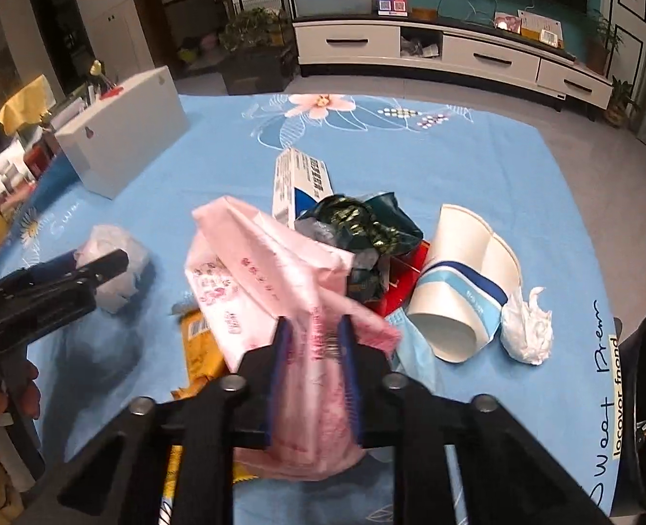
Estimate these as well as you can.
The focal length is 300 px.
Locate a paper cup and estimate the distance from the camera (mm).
(460,283), 162mm
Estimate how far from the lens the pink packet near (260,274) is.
Roughly 125mm from the viewpoint.
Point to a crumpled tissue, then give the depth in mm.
(528,327), 152mm
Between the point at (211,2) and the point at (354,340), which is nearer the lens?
The point at (354,340) is nearer.
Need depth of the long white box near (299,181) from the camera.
238mm.
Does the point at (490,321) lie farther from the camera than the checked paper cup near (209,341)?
I don't see the checked paper cup anywhere in the frame.
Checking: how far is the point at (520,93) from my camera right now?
1298mm.
